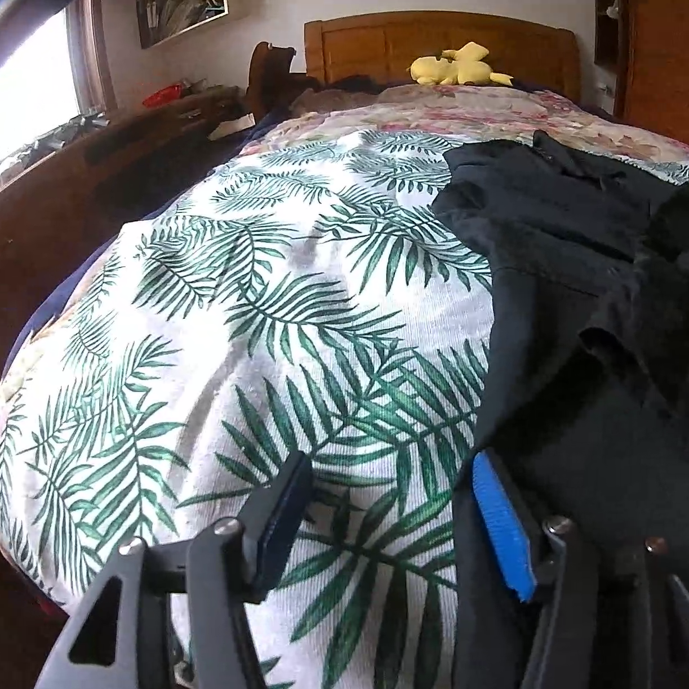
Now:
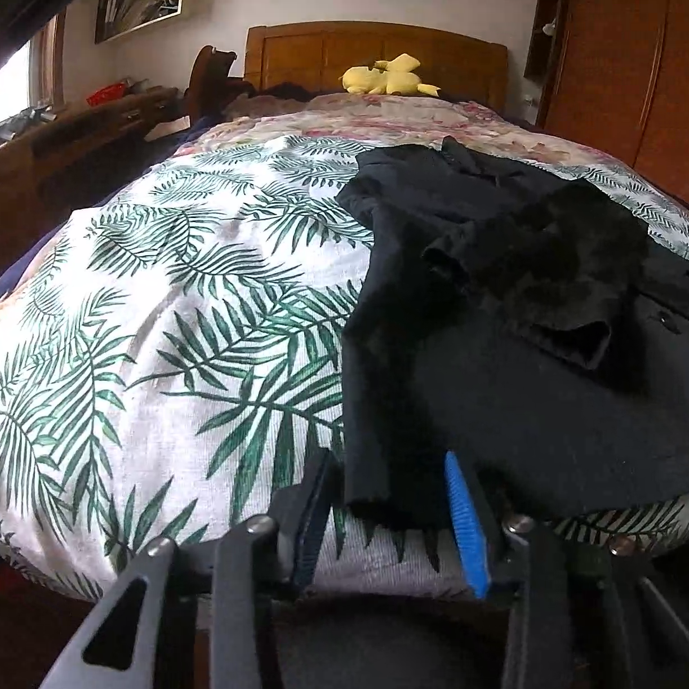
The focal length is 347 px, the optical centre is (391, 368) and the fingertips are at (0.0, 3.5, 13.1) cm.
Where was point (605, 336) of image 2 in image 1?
out of view
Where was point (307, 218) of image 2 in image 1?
[402, 241]
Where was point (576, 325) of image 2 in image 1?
out of view
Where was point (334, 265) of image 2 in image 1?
[445, 315]
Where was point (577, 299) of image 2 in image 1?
out of view
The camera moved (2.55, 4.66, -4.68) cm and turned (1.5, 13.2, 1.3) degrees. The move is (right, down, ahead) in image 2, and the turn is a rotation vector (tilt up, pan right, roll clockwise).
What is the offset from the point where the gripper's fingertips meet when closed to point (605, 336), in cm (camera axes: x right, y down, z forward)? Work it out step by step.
Same point in image 1: out of view, so can't triangulate
Estimated depth ≈ 14.1 cm
Right of the camera ≈ 10.2 cm
Down from the camera ≈ -1.5 cm
From the fingertips = (right, down, depth) - fingertips = (10.2, -1.5, 14.1) - (0.0, 3.5, 13.1) = (10.2, -5.0, 1.0) cm
If I closed now, would that point be between the fingertips? no
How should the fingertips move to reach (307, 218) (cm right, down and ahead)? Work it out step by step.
Same point in image 1: (402, 241)
Lens distortion: too large to triangulate
Estimated depth ≈ 26.6 cm
Right of the camera ≈ -7.1 cm
Down from the camera ≈ -12.6 cm
From the fingertips = (right, down, depth) - fingertips = (-7.1, -12.6, 26.6) - (0.0, 3.5, 13.1) = (-7.1, -16.1, 13.5) cm
If I closed now, would that point be between the fingertips? no
